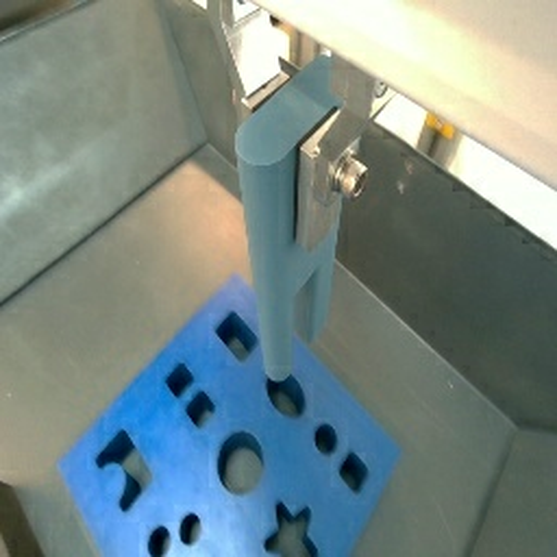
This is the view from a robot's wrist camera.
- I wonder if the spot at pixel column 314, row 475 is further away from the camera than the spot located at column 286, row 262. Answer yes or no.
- yes
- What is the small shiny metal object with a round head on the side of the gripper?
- It is a metal bolt or screw.
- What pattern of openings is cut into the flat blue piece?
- Holes of various shapes
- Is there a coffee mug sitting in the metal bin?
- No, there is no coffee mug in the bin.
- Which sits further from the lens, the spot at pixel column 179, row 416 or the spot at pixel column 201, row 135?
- the spot at pixel column 201, row 135
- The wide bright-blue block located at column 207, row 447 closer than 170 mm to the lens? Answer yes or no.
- no
